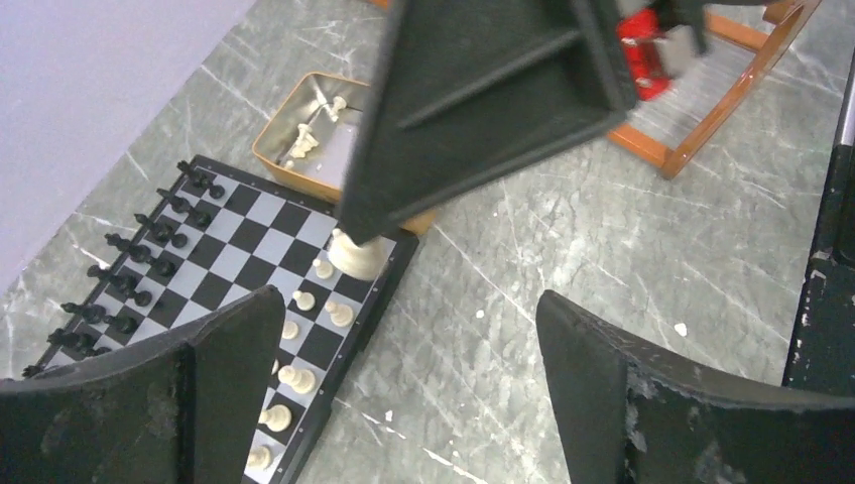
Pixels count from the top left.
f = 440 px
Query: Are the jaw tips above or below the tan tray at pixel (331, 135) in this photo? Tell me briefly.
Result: The jaw tips appear below the tan tray at pixel (331, 135) in the photo.
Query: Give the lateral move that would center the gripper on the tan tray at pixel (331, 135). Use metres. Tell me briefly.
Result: Estimate: 0.103 m left.
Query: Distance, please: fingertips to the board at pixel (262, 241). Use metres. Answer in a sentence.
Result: That's about 0.317 m.
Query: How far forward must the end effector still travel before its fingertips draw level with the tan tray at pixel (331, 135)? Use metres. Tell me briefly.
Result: Around 0.320 m to go.
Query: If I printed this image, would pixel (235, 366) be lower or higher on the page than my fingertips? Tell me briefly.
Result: In the image, pixel (235, 366) appears lower than the fingertips.
